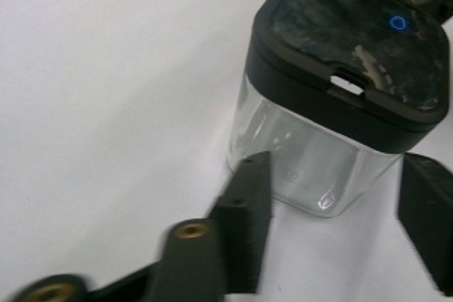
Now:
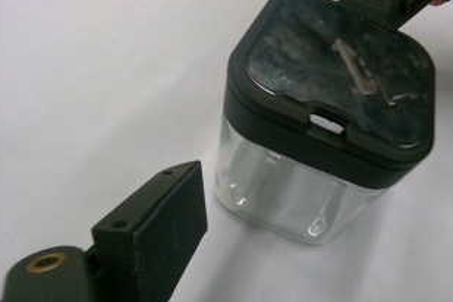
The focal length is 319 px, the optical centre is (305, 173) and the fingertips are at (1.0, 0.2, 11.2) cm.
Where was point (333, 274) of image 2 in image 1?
[342, 247]
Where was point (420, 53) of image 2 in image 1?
[436, 27]
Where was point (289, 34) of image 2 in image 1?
[311, 0]
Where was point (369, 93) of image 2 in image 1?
[387, 60]
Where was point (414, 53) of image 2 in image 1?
[430, 27]
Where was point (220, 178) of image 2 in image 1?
[235, 145]
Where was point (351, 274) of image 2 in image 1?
[358, 248]
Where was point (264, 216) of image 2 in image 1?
[277, 187]
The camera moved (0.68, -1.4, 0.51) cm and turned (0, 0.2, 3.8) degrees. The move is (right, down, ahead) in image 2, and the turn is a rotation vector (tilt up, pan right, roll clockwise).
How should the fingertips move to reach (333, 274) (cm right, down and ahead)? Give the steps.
Match in image 1: (342, 247)
Lens distortion: small
Corrected for the turn = (342, 247) rotated by (0, -0.2, -3.8) degrees = (346, 244)
Shift in y = 244 − 274 = -30 px
Pixels from centre = 244 − 173 = 71 px
Depth = (focal length × move down − pixels from centre × move ahead) / shift = (319 × (-1.4) − 71 × 0.51) / (-30) = (-446.6 − 36.21) / (-30) = -482.81 / (-30) = 16.1 cm
Right of the camera = (x − centre x) × depth / focal length = (333 − 305) × 16.1 / 319 = 1.4 cm
Down from the camera = (y − centre y) × depth / focal length = (274 − 173) × 16.1 / 319 = 5.1 cm
From the fingertips = (right, down, depth) − fingertips = (1.4, 5.1, 16.1) − (1.0, 0.2, 11.2) = (0.4, 4.9, 4.9) cm
Between the fingers? no
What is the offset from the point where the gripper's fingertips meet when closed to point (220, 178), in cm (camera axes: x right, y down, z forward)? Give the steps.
Match in image 1: (235, 145)
Lens distortion: small
Corrected for the turn = (235, 145) rotated by (0, -0.2, -3.8) degrees = (232, 150)
Shift in y = 150 − 178 = -28 px
Pixels from centre = 150 − 173 = -23 px
Depth = (focal length × move down − pixels from centre × move ahead) / shift = (319 × (-1.4) − (-23) × 0.51) / (-28) = (-446.6 − (-11.73)) / (-28) = -434.87 / (-28) = 15.5 cm
Right of the camera = (x − centre x) × depth / focal length = (220 − 305) × 15.5 / 319 = -4.1 cm
Down from the camera = (y − centre y) × depth / focal length = (178 − 173) × 15.5 / 319 = 0.2 cm
From the fingertips = (right, down, depth) − fingertips = (-4.1, 0.2, 15.5) − (1.0, 0.2, 11.2) = (-5.1, 0.0, 4.3) cm
Between the fingers? no
